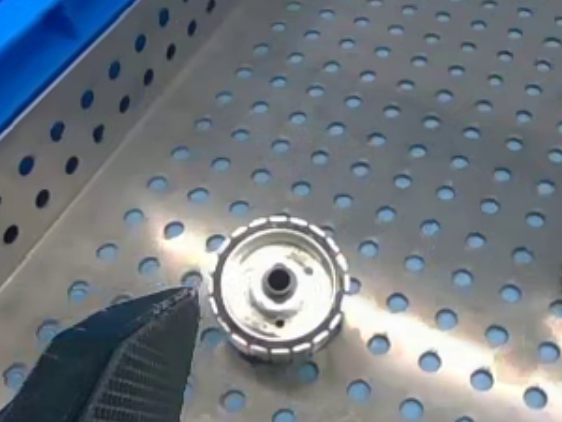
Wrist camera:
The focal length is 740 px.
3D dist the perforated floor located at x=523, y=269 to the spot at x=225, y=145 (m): 0.12
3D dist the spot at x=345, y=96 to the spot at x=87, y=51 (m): 0.10
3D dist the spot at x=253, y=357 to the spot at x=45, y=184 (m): 0.09
